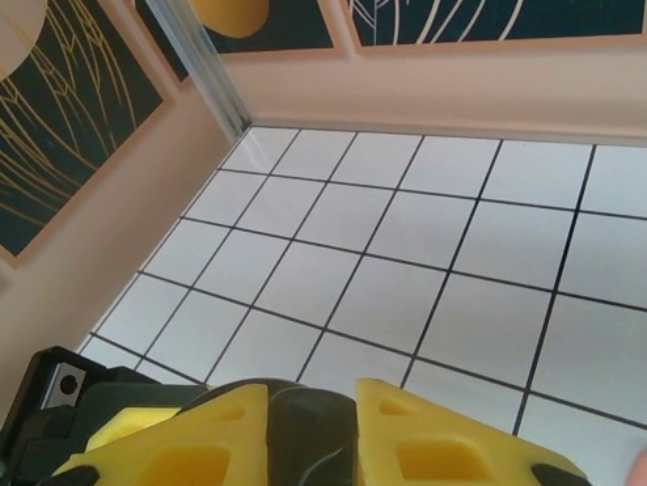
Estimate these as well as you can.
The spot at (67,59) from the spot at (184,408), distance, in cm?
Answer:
around 65.2 cm
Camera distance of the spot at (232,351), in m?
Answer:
around 0.562 m
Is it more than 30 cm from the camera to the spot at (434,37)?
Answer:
yes
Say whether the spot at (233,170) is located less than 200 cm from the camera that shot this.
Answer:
yes
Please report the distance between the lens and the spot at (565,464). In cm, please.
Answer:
around 6.6 cm
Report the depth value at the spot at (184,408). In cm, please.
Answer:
around 12.3 cm
